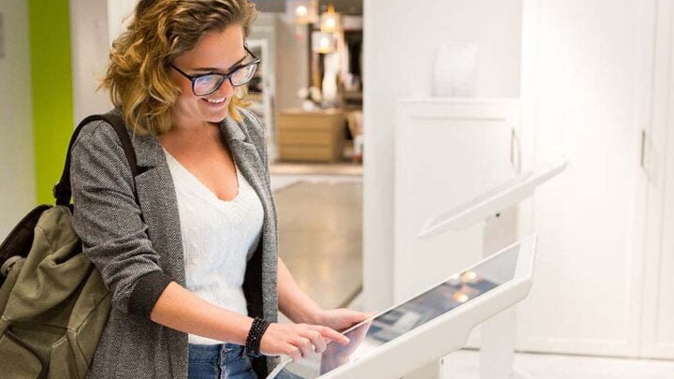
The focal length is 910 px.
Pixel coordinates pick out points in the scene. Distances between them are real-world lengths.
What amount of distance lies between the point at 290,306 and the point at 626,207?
3.12 m

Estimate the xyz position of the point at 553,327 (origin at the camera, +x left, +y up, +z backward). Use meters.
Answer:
(-1.14, -0.73, -4.74)

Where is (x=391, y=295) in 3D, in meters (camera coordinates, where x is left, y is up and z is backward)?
(-0.32, -0.62, -5.30)

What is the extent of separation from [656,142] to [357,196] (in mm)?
6832

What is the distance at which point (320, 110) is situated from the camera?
15008mm

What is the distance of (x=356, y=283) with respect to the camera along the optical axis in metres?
6.43

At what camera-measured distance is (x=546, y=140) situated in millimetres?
4588

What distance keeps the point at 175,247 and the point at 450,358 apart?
10.9ft

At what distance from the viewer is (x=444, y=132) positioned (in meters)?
4.68

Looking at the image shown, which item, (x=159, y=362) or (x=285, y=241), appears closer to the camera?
(x=159, y=362)

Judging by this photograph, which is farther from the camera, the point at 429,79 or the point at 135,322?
the point at 429,79

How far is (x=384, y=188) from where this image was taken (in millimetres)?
5233

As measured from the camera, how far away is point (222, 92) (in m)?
1.66

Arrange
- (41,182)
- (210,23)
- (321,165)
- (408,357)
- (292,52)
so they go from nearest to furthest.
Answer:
1. (408,357)
2. (210,23)
3. (41,182)
4. (321,165)
5. (292,52)

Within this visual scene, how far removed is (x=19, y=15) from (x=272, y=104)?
960cm

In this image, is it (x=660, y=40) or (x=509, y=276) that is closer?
(x=509, y=276)

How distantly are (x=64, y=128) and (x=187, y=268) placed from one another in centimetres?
633

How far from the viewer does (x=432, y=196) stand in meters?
4.76

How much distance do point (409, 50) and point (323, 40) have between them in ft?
39.2

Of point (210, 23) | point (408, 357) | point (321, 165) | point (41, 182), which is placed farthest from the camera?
point (321, 165)

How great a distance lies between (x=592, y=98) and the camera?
4528 millimetres

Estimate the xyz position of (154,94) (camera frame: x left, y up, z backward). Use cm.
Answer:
(32, 17, -162)

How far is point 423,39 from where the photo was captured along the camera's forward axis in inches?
199
